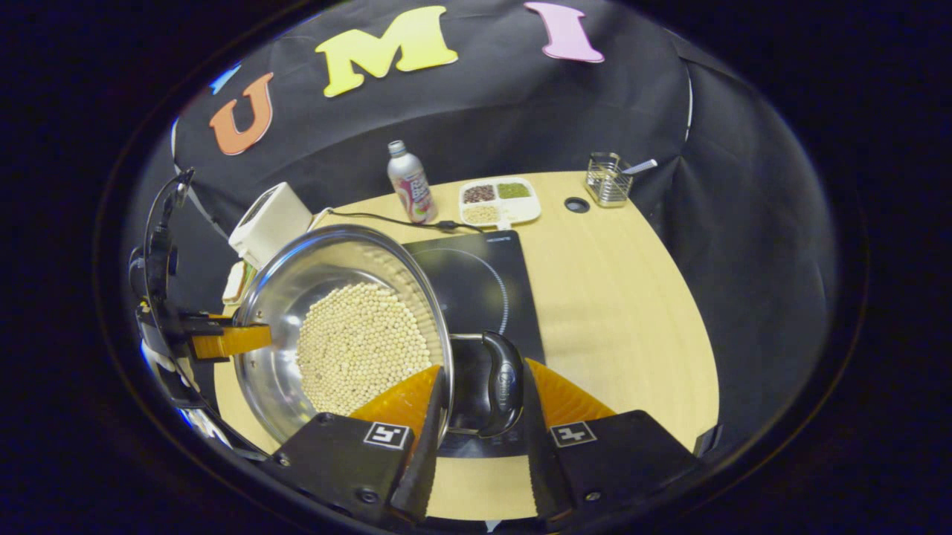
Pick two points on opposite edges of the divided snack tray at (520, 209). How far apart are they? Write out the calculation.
Physical size ≈ 16.4 cm
Opposite edges: (459, 208), (538, 199)
Size in the image = √((538 - 459)² + (208 - 199)²) = 80 px
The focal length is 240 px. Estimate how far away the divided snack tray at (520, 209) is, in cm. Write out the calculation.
Distance = focal length × physical size / size in the image = 240 × 16.4 / 80 = 49.2 cm
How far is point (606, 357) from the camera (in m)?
0.269
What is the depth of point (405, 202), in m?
0.438
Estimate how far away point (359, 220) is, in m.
0.544
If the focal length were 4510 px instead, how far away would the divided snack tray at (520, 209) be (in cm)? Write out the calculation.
Distance = focal length × physical size / size in the image = 4510 × 16.4 / 80 = 924.5 cm
